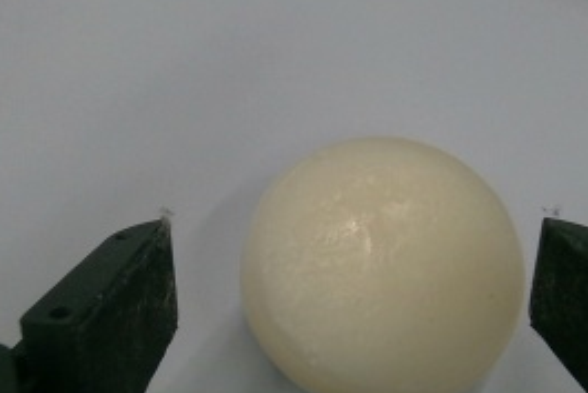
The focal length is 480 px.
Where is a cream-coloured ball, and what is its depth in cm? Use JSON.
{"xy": [384, 256], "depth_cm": 10.4}
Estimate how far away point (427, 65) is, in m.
0.171
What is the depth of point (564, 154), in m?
0.155
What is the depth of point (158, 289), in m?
0.088
